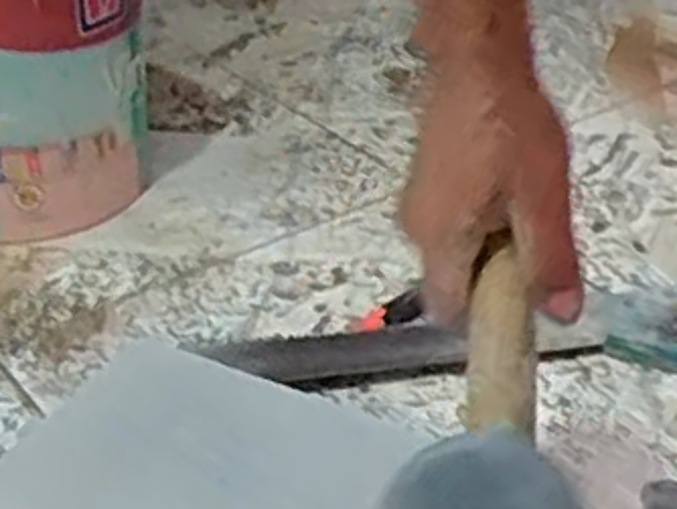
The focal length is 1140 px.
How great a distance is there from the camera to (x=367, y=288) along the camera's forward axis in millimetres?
1068

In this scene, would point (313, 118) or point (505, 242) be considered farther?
point (313, 118)

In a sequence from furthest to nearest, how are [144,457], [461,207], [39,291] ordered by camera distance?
[39,291] > [144,457] > [461,207]

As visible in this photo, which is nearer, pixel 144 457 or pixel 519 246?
pixel 519 246

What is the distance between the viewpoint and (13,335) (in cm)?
100.5

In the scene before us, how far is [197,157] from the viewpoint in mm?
1286

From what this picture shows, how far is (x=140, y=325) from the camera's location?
3.346 feet

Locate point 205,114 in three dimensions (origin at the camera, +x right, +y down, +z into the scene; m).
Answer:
(-0.162, -0.171, 1.373)

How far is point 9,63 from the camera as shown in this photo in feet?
3.384

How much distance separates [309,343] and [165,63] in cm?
63.2

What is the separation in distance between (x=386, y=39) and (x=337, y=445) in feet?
2.740

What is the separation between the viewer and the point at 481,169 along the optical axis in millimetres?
465

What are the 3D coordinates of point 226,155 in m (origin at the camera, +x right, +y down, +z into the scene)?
(-0.129, -0.114, 1.298)

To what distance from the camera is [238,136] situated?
1335mm

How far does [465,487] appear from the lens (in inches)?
14.29

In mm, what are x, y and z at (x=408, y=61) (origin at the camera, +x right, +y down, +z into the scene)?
(92, -255, 1499)

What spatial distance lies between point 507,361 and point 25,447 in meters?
0.450

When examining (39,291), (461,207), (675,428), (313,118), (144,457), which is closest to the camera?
(461,207)

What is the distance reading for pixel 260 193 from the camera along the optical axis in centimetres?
122.3

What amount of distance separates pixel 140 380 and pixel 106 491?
116 millimetres

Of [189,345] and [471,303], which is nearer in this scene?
[471,303]

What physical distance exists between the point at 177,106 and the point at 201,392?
57.1 cm

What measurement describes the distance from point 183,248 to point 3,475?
40.8 cm
